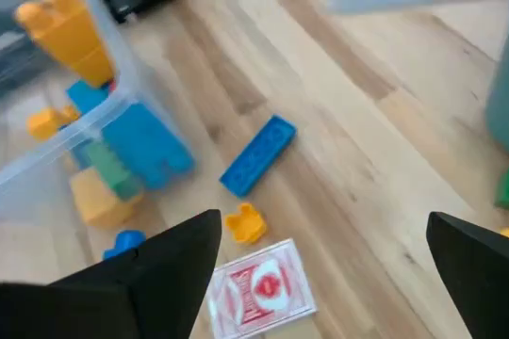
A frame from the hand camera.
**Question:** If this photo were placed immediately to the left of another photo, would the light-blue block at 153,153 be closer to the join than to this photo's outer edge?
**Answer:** No.

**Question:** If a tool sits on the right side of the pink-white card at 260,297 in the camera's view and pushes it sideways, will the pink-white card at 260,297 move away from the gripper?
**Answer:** Yes.

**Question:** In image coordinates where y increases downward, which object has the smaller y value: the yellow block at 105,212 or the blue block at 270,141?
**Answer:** The blue block.

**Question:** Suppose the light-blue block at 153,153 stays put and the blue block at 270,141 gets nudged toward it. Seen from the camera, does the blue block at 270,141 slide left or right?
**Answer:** Left.

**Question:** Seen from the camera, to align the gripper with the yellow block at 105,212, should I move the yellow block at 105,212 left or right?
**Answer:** Right.

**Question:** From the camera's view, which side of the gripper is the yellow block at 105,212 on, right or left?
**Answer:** Left.

